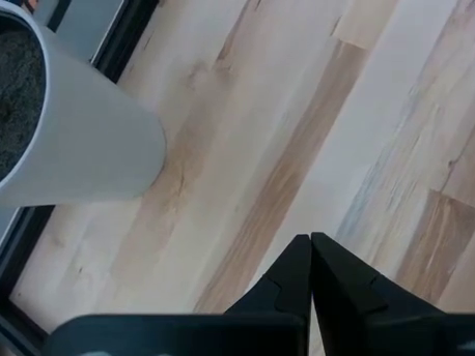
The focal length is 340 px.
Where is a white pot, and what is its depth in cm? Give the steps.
Position in the image: (92, 156)
Edges: (53, 33), (53, 203)
Size in pixels = 203 - 33 = 170 px
Real size ≈ 11.1 cm
Depth = focal length * real size / size in pixels = 340 * 11.1 / 170 = 22.2 cm
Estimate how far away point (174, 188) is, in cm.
31.1
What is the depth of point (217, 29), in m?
0.32
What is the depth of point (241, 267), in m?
0.28
